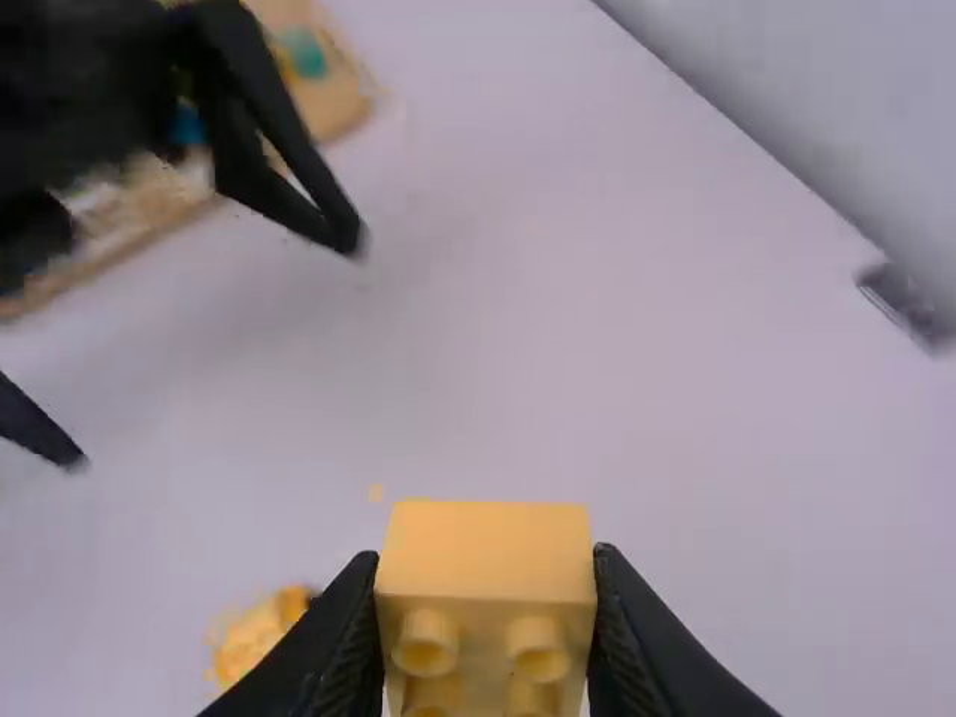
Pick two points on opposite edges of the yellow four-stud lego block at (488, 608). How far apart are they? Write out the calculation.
Actual span ~ 3.1 cm
Edge pixels: (377, 608), (595, 608)
Span in pixels = 595 - 377 = 218 px
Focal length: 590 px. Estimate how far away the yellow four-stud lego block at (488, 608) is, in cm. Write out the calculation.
Depth = focal length * actual span / span in pixels = 590 * 3.1 / 218 = 8.4 cm
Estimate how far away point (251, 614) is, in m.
0.304
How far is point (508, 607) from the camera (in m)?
0.080
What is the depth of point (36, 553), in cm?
37.4
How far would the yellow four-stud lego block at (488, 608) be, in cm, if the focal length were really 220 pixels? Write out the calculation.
Depth = focal length * actual span / span in pixels = 220 * 3.1 / 218 = 3.1 cm
